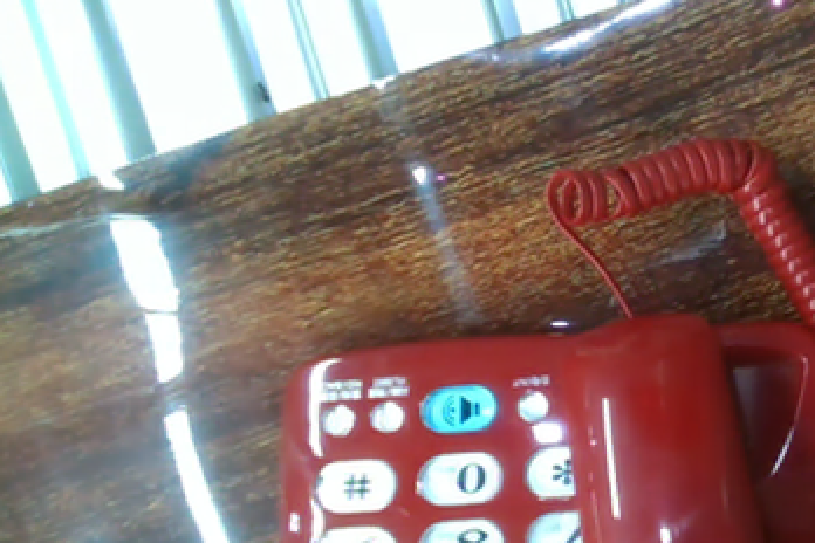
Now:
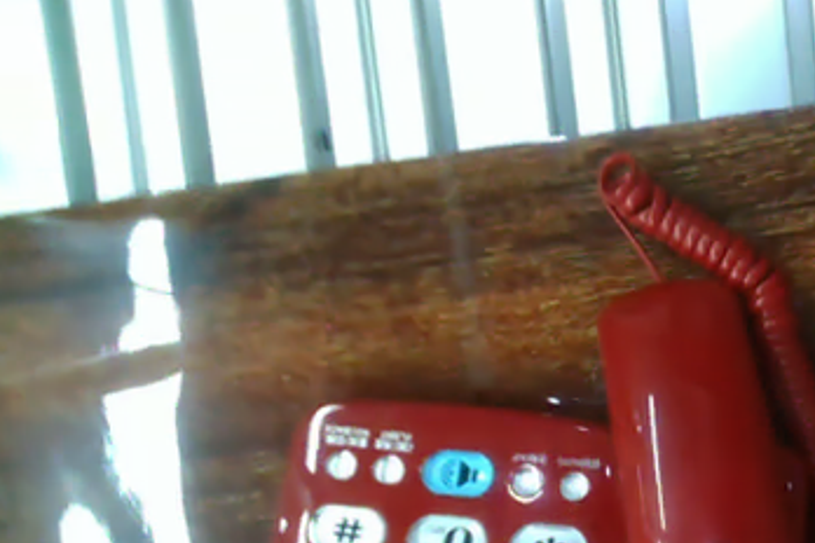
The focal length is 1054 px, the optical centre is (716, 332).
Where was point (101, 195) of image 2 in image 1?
[43, 186]
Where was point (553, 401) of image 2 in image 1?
[548, 323]
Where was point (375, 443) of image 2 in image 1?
[369, 392]
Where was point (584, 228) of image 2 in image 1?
[547, 135]
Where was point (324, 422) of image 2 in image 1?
[313, 381]
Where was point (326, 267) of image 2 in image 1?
[287, 222]
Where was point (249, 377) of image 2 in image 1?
[231, 351]
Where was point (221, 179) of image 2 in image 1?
[161, 147]
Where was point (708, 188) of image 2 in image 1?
[670, 69]
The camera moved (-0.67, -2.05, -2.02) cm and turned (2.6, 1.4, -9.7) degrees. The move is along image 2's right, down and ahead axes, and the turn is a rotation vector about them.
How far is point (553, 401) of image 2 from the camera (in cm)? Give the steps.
Match in image 1: (548, 323)
Lens distortion: small
With the camera's turn undone = (548, 323) rotated by (-2.6, -1.4, 9.7) degrees = (521, 340)
Parallax in y = 340 - 401 = -61 px
Pixels from centre = 340 - 332 = 8 px
Depth = (focal length * move down - pixels from centre * move ahead) / parallax = (1054 * (-2.05) - 8 * (-2.02)) / (-61) = (-2160.7 - (-16.16)) / (-61) = -2144.54 / (-61) = 35.2 cm
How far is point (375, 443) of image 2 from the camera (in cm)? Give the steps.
Match in image 1: (369, 392)
Lens distortion: small
With the camera's turn undone = (369, 392) rotated by (-2.6, -1.4, 9.7) degrees = (330, 378)
Parallax in y = 378 - 443 = -65 px
Pixels from centre = 378 - 332 = 46 px
Depth = (focal length * move down - pixels from centre * move ahead) / parallax = (1054 * (-2.05) - 46 * (-2.02)) / (-65) = (-2160.7 - (-92.92)) / (-65) = -2067.78 / (-65) = 31.8 cm
